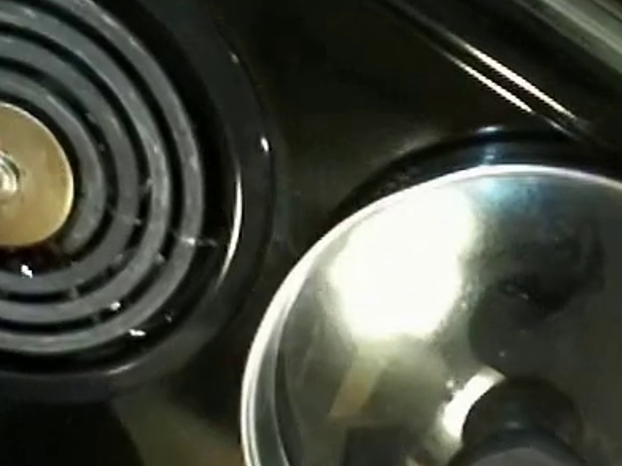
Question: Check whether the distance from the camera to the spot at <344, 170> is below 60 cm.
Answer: Yes.

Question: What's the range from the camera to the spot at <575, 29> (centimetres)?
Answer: 40.1 cm.

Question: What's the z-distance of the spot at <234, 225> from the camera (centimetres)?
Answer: 43.4 cm.

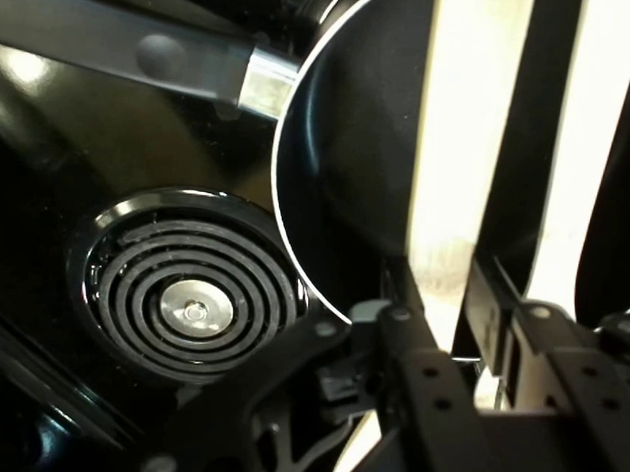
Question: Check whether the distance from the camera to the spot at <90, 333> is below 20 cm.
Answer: No.

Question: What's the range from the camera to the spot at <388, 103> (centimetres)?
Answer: 30.8 cm.

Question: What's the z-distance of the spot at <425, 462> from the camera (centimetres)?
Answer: 7.4 cm.

